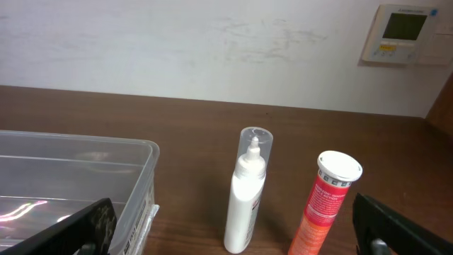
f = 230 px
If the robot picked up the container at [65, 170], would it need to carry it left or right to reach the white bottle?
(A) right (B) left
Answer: A
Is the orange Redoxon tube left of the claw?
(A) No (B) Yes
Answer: A
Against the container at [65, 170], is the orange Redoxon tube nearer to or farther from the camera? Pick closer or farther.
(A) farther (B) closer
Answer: B
